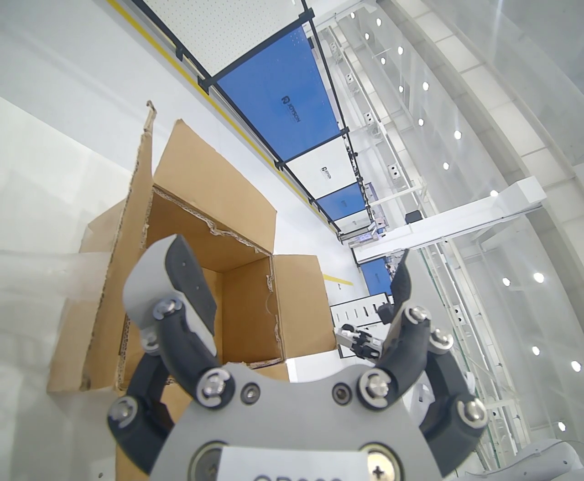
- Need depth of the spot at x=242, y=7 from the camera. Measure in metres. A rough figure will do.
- 1.46 m
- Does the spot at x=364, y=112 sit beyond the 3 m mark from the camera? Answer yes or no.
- yes
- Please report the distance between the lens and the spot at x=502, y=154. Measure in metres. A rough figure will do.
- 4.12 m
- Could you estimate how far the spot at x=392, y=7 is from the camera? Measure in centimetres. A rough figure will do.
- 487 cm
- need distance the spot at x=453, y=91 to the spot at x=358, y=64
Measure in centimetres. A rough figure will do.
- 277 cm
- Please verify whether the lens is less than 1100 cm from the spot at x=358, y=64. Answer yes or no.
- yes
